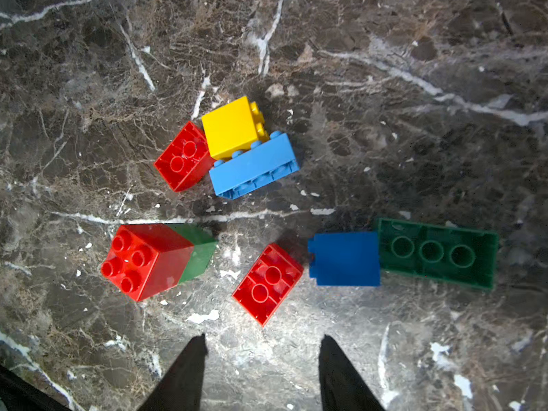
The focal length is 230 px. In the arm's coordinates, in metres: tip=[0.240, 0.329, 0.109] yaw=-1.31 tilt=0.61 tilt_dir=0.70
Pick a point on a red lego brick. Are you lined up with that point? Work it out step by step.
Red lego brick: pixel (275, 273)
Where the gripper would land if lowered straight down: (290, 295)
Error right in the image ≈ -0.011 m
Error up in the image ≈ 0.013 m
Image right, in the arm's axes = (cos(yaw), sin(yaw)) = (cos(-1.31), sin(-1.31)) = (0.258, -0.966)
Image up, in the arm's axes = (-sin(yaw), cos(yaw)) = (0.966, 0.258)
Move = error right * image right + error up * image up = -0.011 * (0.258, -0.966) + 0.013 * (0.966, 0.258) = (0.010, 0.014) m
Goal = tip + move = (0.240, 0.329) + (0.010, 0.014) = (0.250, 0.343) m
Distance to move = sqrt(0.010^2 + 0.014^2) = 0.017 m
Lined up (within 0.02 m)? 0.017 < 0.02, so yes
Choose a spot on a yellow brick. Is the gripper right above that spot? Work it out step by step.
Yellow brick: pixel (234, 123)
Where the gripper would land if lowered straight down: (290, 295)
Error right in the image ≈ -0.038 m
Error up in the image ≈ 0.116 m
Image right, in the arm's axes = (cos(yaw), sin(yaw)) = (cos(-1.31), sin(-1.31)) = (0.258, -0.966)
Image up, in the arm's axes = (-sin(yaw), cos(yaw)) = (0.966, 0.258)
Move = error right * image right + error up * image up = -0.038 * (0.258, -0.966) + 0.116 * (0.966, 0.258) = (0.102, 0.067) m
Goal = tip + move = (0.240, 0.329) + (0.102, 0.067) = (0.342, 0.396) m
Distance to move = sqrt(0.102^2 + 0.067^2) = 0.122 m
Lined up (within 0.02 m)? 0.122 >= 0.02, so no
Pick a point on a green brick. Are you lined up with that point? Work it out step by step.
Green brick: pixel (449, 254)
Where the gripper would land if lowered straight down: (290, 295)
Error right in the image ≈ 0.098 m
Error up in the image ≈ 0.030 m
Image right, in the arm's axes = (cos(yaw), sin(yaw)) = (cos(-1.31), sin(-1.31)) = (0.258, -0.966)
Image up, in the arm's axes = (-sin(yaw), cos(yaw)) = (0.966, 0.258)
Move = error right * image right + error up * image up = 0.098 * (0.258, -0.966) + 0.030 * (0.966, 0.258) = (0.054, -0.087) m
Goal = tip + move = (0.240, 0.329) + (0.054, -0.087) = (0.294, 0.242) m
Distance to move = sqrt(0.054^2 + (-0.087)^2) = 0.102 m
Lined up (within 0.02 m)? 0.102 >= 0.02, so no
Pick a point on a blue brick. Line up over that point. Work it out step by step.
Blue brick: pixel (259, 166)
Where the gripper would land if lowered straight down: (290, 295)
Error right in the image ≈ -0.019 m
Error up in the image ≈ 0.086 m
Image right, in the arm's axes = (cos(yaw), sin(yaw)) = (cos(-1.31), sin(-1.31)) = (0.258, -0.966)
Image up, in the arm's axes = (-sin(yaw), cos(yaw)) = (0.966, 0.258)
Move = error right * image right + error up * image up = -0.019 * (0.258, -0.966) + 0.086 * (0.966, 0.258) = (0.078, 0.041) m
Goal = tip + move = (0.240, 0.329) + (0.078, 0.041) = (0.318, 0.370) m
Distance to move = sqrt(0.078^2 + 0.041^2) = 0.088 m
Lined up already (within 0.02 m)? 0.088 >= 0.02, so no
